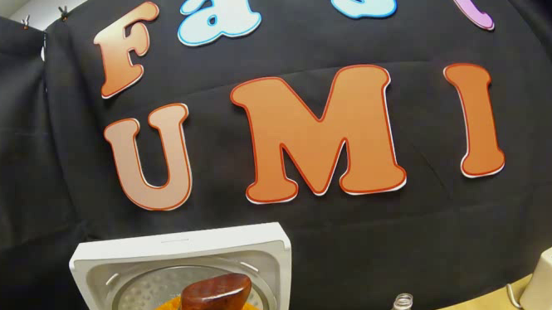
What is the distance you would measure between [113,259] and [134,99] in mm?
605

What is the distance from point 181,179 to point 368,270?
0.524 meters

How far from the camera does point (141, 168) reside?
66.6cm

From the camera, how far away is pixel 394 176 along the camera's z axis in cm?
52.9

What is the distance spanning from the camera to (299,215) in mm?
566

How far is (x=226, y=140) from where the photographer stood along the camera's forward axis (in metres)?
0.604

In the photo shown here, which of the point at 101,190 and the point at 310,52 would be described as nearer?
the point at 310,52

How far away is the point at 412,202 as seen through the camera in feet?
1.712

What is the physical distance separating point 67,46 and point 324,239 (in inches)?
45.17

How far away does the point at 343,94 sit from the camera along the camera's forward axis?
54.7 cm

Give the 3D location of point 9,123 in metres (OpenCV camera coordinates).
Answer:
(-0.893, -0.160, 0.563)

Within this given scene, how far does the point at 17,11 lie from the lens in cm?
68.4

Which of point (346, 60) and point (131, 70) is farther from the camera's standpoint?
point (131, 70)

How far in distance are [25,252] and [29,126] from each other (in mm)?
538

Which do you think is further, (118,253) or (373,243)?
(373,243)

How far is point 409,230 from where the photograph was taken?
1.705 feet

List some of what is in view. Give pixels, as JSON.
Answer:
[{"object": "white toaster", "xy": [549, 284]}, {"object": "lid", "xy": [176, 276]}]

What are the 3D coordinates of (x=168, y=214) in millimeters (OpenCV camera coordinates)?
(-281, 180, 648)
